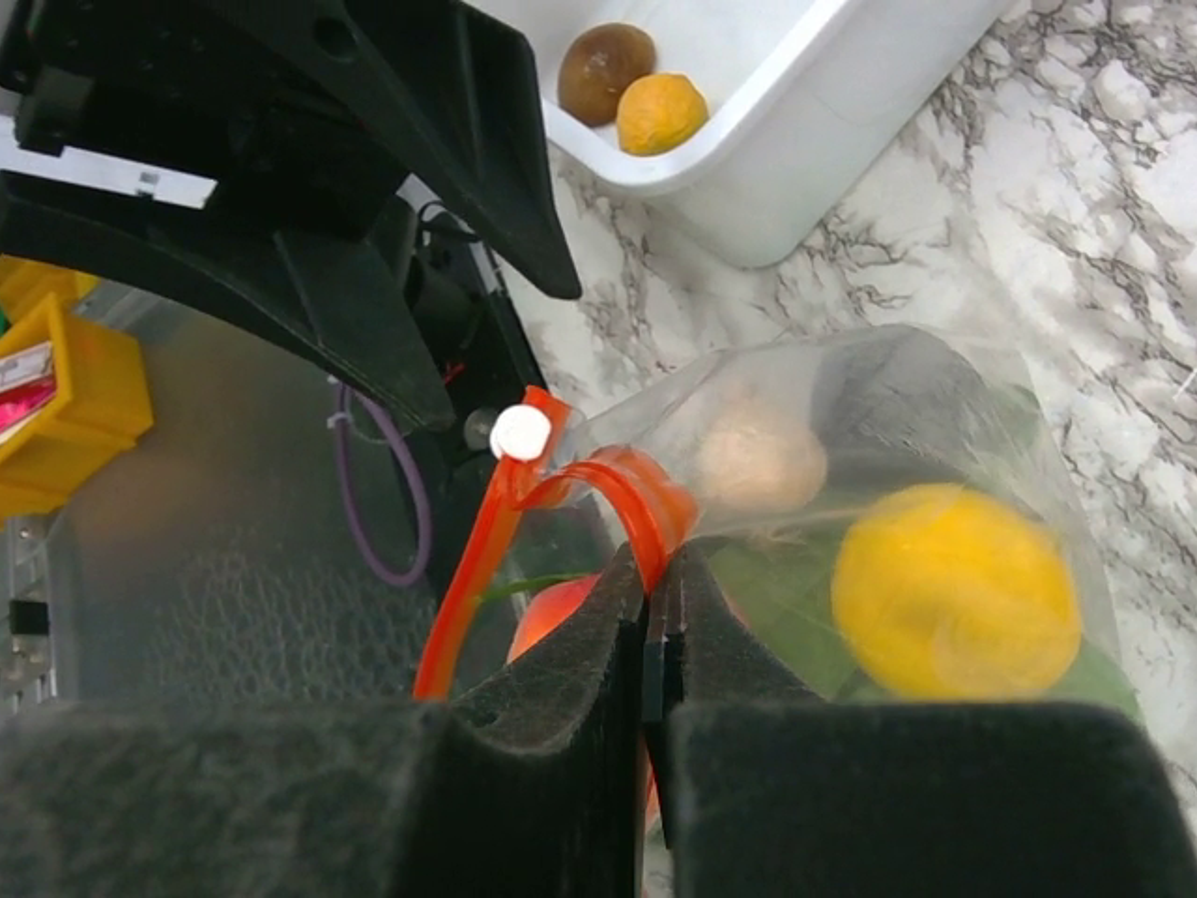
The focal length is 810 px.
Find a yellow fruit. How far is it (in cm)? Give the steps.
Pixel: (661, 116)
Edge pixels: (619, 132), (698, 92)
Size in pixels = sqrt((698 - 619)^2 + (132 - 92)^2) = 89 px
Physical size: about 5.3 cm
Distance from the camera = focal length * physical size / size in pixels = 810 * 5.3 / 89 = 48.2 cm
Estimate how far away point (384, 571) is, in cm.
53.2
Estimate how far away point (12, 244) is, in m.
0.20
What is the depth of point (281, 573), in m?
0.58
